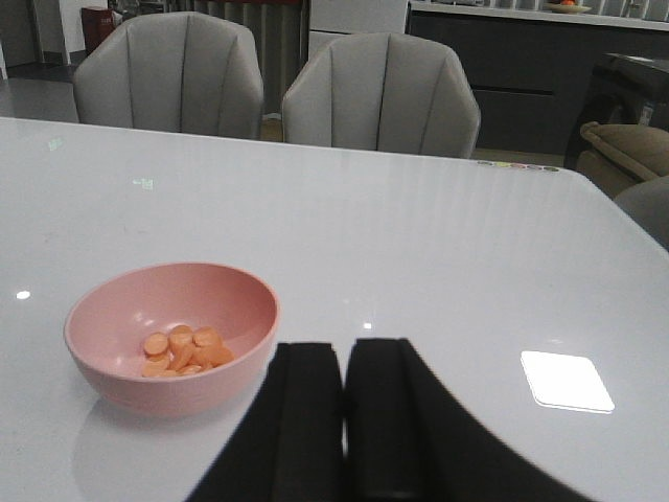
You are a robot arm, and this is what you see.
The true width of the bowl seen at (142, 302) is 12.2 centimetres.
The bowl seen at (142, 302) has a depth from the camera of 37.9 centimetres.
